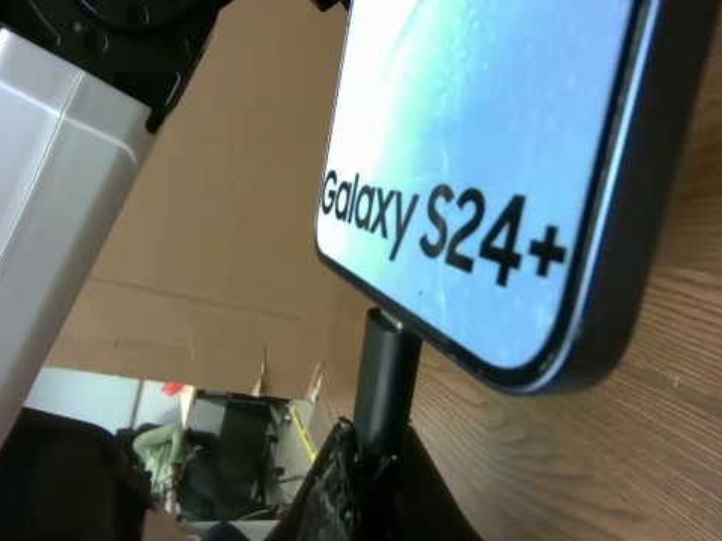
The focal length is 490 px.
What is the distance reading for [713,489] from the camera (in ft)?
0.904

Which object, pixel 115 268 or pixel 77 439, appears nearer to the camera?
pixel 77 439

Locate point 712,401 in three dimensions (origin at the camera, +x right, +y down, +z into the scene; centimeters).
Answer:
(21.6, 8.1, 28.7)

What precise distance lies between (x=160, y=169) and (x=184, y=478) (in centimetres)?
316.6

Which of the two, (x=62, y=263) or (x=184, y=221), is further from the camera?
(x=184, y=221)

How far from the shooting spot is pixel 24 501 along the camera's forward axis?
224 millimetres

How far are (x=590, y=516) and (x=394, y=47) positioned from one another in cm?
38.1

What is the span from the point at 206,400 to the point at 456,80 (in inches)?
153.32

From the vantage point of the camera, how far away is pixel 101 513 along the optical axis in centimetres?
23.7

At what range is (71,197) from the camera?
0.605 feet

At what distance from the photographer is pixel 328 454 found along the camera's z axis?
0.076 meters

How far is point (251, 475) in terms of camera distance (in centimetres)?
353.3

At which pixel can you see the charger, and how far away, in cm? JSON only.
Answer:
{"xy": [390, 368], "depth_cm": 7.6}

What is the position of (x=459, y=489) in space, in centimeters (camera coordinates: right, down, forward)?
(10.0, 22.2, 49.0)

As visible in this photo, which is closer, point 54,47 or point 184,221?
point 54,47

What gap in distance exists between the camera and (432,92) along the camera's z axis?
65mm

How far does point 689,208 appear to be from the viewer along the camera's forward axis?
32.6 centimetres
